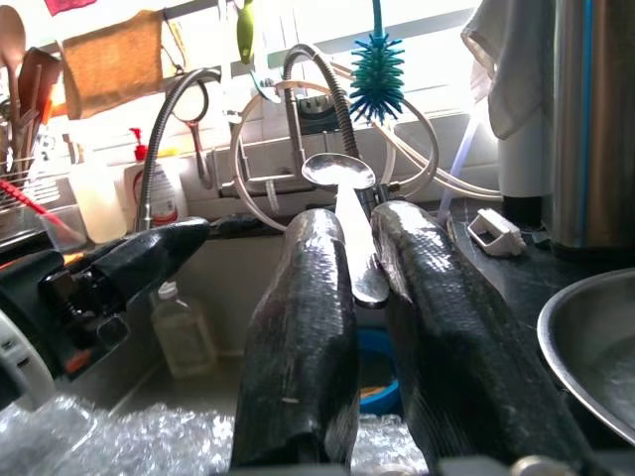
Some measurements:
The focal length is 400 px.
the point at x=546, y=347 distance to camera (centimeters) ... 17
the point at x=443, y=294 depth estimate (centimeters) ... 6
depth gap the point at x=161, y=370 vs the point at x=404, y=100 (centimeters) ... 28
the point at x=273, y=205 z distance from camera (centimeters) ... 56
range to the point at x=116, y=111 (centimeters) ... 70
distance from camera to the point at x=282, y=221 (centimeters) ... 60
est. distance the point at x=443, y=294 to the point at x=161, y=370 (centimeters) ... 71
